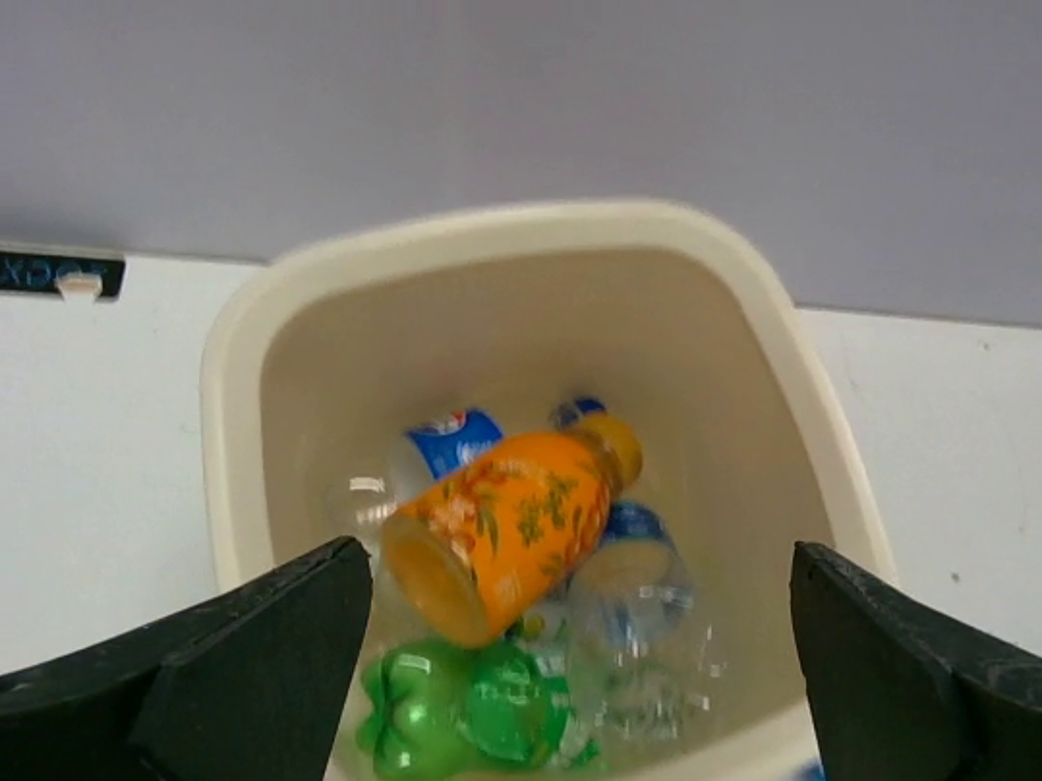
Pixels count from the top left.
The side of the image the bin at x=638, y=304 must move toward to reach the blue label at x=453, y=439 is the left.
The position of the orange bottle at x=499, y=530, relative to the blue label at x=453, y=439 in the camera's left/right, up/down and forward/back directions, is 29 mm right, 37 mm down and 58 mm back.
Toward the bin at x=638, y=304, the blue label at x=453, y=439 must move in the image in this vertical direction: up.
